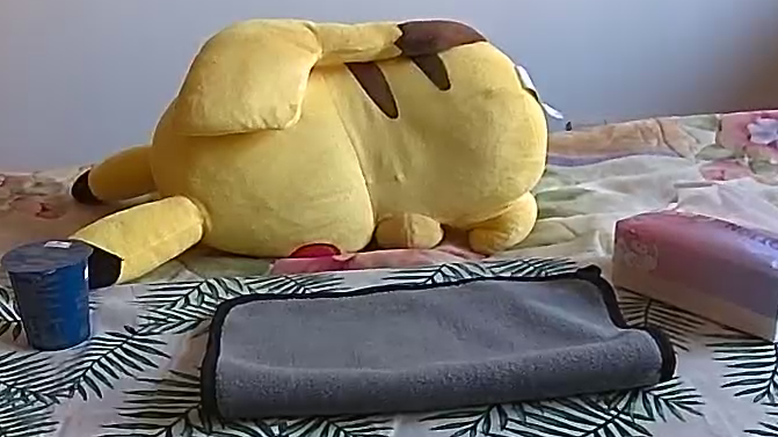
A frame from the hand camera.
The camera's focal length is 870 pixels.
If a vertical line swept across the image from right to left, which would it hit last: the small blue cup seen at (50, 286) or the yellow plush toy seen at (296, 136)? The small blue cup
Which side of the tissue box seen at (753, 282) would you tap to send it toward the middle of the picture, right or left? Right
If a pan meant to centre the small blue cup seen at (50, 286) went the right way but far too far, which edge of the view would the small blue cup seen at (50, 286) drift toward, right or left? Right
